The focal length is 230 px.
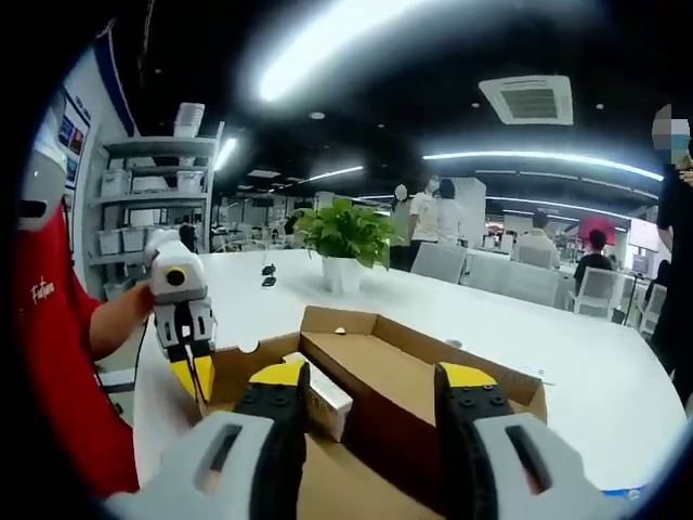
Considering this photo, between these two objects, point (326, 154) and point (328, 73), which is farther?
point (326, 154)

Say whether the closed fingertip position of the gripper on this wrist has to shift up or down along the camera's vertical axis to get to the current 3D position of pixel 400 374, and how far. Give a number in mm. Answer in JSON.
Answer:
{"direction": "down", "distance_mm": 79}

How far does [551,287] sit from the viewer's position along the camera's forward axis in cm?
77.3

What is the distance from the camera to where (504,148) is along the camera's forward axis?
10.182 feet

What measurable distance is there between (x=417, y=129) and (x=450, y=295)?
3.40m

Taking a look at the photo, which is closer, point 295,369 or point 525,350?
point 295,369

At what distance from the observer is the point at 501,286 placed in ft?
3.15

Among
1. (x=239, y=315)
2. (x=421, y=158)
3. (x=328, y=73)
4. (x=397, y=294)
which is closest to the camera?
(x=239, y=315)

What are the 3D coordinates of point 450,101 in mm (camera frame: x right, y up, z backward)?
(1153, 2167, -2316)

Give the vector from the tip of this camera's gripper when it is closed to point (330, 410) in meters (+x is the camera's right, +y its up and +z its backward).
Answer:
(-0.046, -0.096, -0.070)

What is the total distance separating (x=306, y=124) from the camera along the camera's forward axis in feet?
10.73

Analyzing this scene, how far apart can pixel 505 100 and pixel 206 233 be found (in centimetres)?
321.4

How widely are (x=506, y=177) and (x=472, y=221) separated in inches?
56.84

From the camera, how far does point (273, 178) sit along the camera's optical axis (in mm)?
5054

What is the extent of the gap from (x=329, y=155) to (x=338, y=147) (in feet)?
1.27

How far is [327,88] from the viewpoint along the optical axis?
2324 mm

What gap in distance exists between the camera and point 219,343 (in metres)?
0.36

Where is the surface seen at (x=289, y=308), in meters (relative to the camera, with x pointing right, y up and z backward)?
(-0.213, -0.128, -0.613)

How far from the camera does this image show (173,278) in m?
0.18

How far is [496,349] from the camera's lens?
43.5 centimetres

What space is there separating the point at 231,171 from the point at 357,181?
10.241ft

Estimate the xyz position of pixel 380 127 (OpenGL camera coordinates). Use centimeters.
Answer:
(26.8, 229.3, -334.5)

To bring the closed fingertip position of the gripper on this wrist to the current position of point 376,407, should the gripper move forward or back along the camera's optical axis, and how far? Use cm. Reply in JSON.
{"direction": "forward", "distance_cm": 6.2}

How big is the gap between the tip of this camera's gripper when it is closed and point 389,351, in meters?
0.22

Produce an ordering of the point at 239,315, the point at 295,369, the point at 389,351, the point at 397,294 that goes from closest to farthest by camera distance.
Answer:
1. the point at 295,369
2. the point at 389,351
3. the point at 239,315
4. the point at 397,294

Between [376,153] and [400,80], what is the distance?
227.3 centimetres
